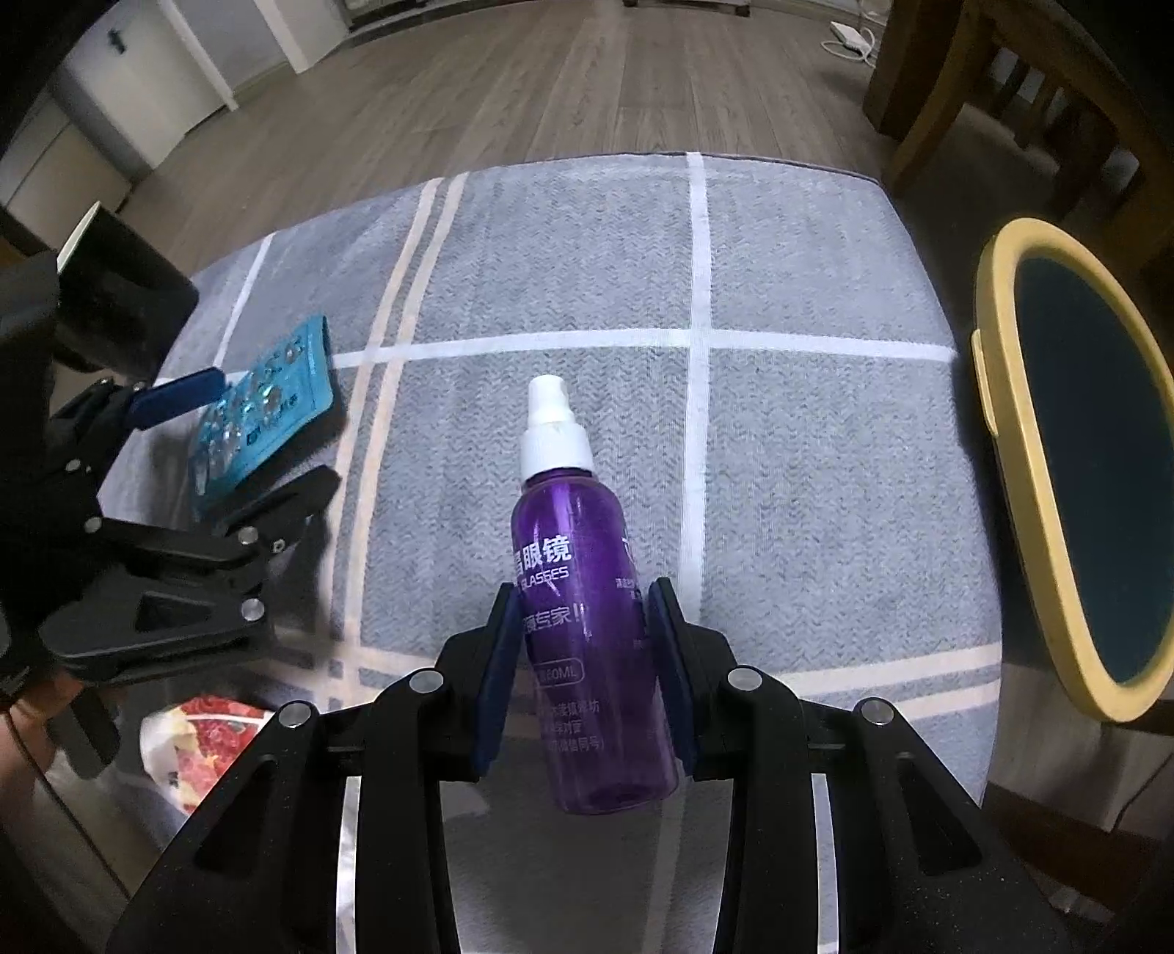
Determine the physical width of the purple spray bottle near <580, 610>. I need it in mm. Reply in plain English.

The estimated width of the purple spray bottle near <580, 610> is 29 mm.

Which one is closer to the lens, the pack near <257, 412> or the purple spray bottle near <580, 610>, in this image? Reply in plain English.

In the comparison between the pack near <257, 412> and the purple spray bottle near <580, 610>, the closer to the camera is the purple spray bottle.

